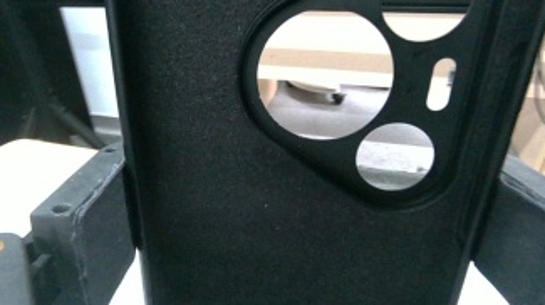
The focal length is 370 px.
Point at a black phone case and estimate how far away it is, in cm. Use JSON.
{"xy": [287, 250], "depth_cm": 8.5}
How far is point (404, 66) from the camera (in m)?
0.07
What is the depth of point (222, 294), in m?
0.09
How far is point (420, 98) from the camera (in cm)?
7.1
